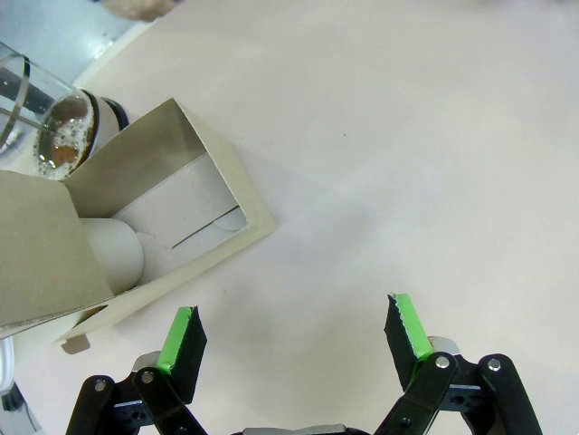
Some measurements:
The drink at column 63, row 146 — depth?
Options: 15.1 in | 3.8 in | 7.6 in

7.6 in

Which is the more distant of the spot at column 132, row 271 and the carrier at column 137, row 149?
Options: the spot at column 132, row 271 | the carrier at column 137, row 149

the spot at column 132, row 271

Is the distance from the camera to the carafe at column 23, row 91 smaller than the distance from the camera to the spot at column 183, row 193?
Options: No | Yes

Yes

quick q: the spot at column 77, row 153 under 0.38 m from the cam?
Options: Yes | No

Yes

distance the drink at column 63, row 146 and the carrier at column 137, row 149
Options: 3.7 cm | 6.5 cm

6.5 cm

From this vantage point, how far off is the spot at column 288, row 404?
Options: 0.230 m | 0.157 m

0.230 m

